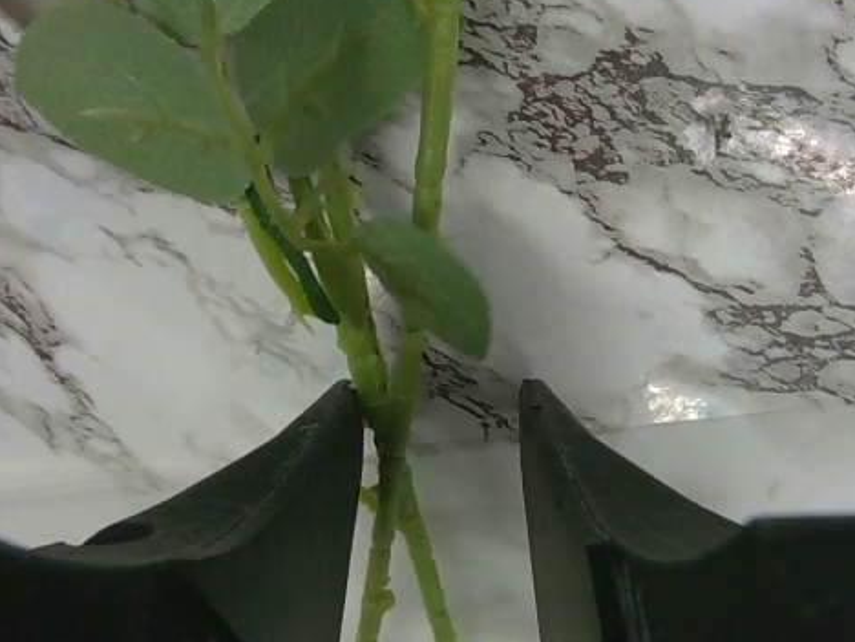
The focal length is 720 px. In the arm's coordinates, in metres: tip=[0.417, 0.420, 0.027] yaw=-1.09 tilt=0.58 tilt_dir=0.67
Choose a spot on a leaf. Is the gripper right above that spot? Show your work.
Leaf: pixel (112, 85)
Spot straight below the gripper: (443, 385)
Offset right in the picture ≈ -0.044 m
Offset up in the picture ≈ 0.062 m
Picture right, in the arm's axes = (cos(yaw), sin(yaw)) = (cos(-1.09), sin(-1.09)) = (0.462, -0.887)
Picture up, in the arm's axes = (-sin(yaw), cos(yaw)) = (0.887, 0.462)
Move = offset right × picture right + offset up × picture up = -0.044 × (0.462, -0.887) + 0.062 × (0.887, 0.462) = (0.035, 0.068) m
Goal = tip + move = (0.417, 0.420) + (0.035, 0.068) = (0.452, 0.488) m
Length of the move = √(0.035² + 0.068²) = 0.076 m
Lined up (within 0.02 m)? 0.076 ≥ 0.02, so no
